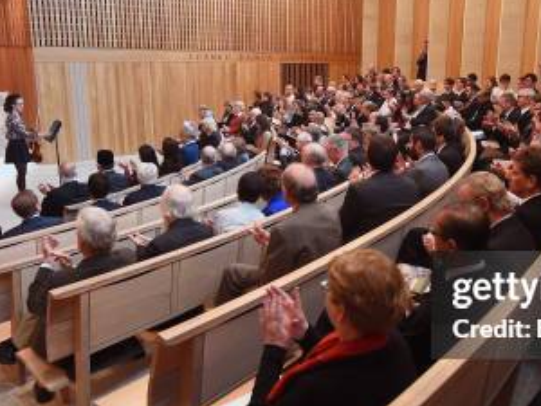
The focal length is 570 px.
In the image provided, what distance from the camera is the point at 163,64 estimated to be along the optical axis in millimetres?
13187

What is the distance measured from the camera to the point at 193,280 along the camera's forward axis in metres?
3.23

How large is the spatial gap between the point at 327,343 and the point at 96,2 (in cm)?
1205

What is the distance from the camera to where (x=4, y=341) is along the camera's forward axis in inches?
131

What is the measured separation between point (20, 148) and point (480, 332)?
8.63m

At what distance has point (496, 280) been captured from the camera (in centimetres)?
217

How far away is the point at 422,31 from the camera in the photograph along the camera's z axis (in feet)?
46.4

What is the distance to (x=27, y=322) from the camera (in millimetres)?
3148

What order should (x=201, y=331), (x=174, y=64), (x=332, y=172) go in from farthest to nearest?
(x=174, y=64), (x=332, y=172), (x=201, y=331)

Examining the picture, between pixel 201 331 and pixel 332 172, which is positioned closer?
pixel 201 331

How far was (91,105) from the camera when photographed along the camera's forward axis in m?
12.4

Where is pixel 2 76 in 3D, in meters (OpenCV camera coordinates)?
(-5.34, -2.57, 12.04)

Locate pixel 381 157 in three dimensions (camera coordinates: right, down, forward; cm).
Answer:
(72, -29, 360)

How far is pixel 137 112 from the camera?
13.0 meters

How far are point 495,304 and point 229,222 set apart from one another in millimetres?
2035

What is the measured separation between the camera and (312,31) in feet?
51.5

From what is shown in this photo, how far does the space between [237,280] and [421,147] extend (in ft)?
7.51

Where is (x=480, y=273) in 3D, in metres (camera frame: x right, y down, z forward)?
(0.82, 0.27, 2.15)

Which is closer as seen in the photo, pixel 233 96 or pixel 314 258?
pixel 314 258

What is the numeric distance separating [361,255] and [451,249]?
663mm

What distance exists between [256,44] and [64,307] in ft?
42.4

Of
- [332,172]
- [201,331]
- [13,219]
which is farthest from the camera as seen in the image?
[13,219]

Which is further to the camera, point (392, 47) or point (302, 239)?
point (392, 47)
